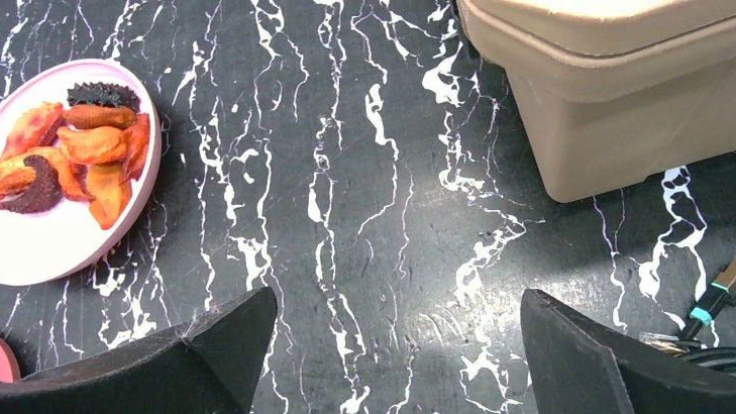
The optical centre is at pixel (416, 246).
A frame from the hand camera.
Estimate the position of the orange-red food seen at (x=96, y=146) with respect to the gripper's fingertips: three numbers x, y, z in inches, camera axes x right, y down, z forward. (-9.7, -3.8, 7.7)
